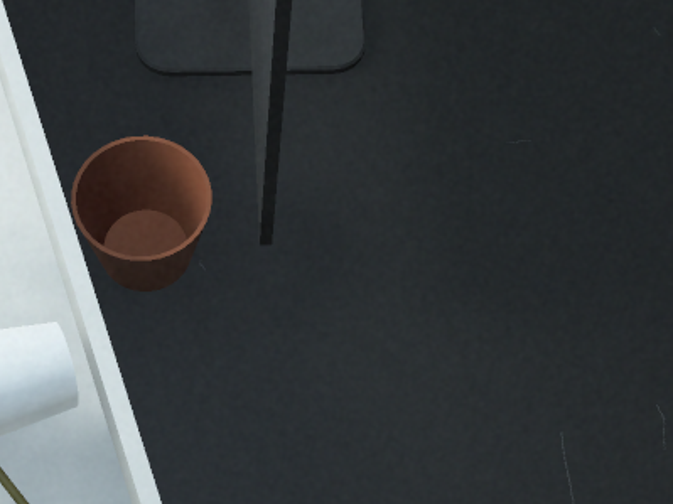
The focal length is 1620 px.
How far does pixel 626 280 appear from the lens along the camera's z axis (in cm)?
114.4

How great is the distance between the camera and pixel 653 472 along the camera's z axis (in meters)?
1.085

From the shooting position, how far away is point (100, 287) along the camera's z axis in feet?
3.652

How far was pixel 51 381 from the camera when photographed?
37.95 inches

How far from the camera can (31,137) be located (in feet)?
3.357

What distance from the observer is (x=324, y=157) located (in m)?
1.169
